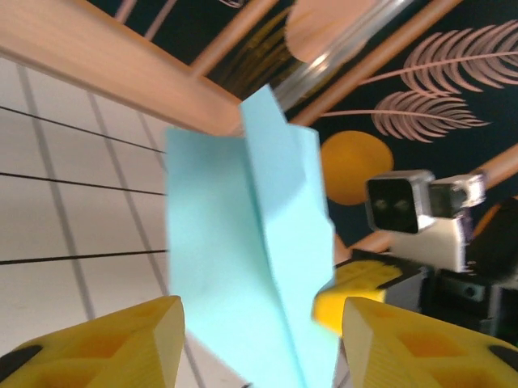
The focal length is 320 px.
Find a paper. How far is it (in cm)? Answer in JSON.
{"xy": [251, 234], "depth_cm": 16.4}
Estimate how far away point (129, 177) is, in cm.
47.3
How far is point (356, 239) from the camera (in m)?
0.73
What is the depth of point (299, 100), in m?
0.84
